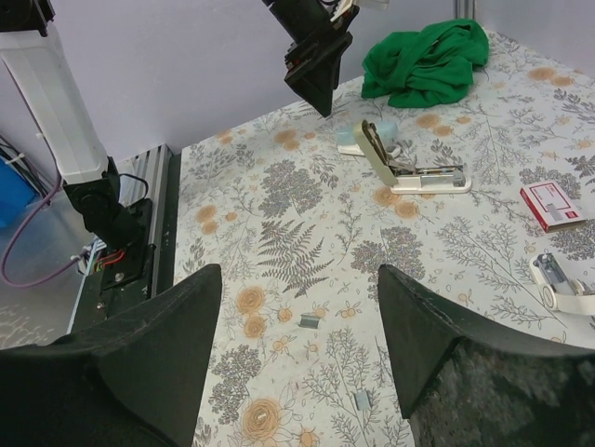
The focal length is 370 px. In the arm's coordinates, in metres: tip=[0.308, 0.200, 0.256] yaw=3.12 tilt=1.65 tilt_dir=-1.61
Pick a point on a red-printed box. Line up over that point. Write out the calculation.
Red-printed box: at (546, 199)
Going straight down, the gripper lands at: (385, 440)
Error right in the picture ≈ 0.223 m
Error up in the picture ≈ 0.228 m
Picture right, in the arm's axes = (cos(yaw), sin(yaw)) = (cos(3.12), sin(3.12)) = (-1.000, 0.022)
Picture up, in the arm's axes = (-sin(yaw), cos(yaw)) = (-0.022, -1.000)
Move = error right × picture right + error up × picture up = 0.223 × (-1.000, 0.022) + 0.228 × (-0.022, -1.000) = (-0.228, -0.223) m
Target = tip + move = (0.308, 0.200) + (-0.228, -0.223) = (0.080, -0.023) m
Distance to move = √((-0.228)² + (-0.223)²) = 0.319 m
Lined up to begin with (within 0.02 m)? 0.319 ≥ 0.02, so no
